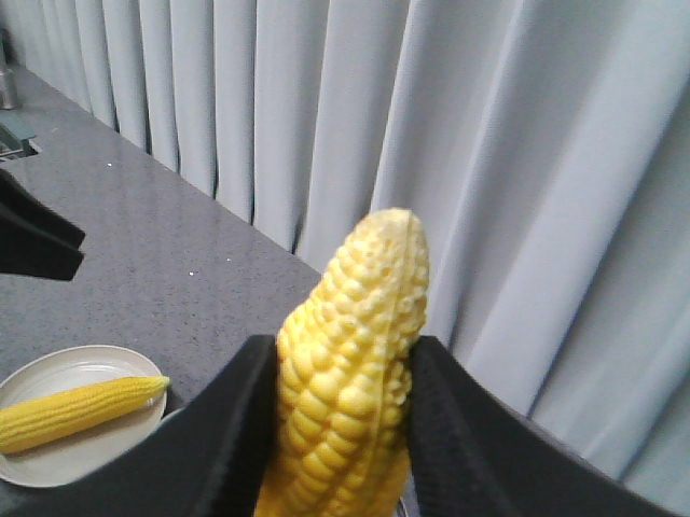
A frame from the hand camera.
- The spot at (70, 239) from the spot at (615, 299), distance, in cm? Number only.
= 53.1
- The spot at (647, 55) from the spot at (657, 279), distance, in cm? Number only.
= 22.1
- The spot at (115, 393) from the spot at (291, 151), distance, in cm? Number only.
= 44.5
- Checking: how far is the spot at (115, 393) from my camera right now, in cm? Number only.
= 60.9
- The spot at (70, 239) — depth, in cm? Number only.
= 39.2
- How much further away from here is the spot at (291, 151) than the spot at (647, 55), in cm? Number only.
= 39.5
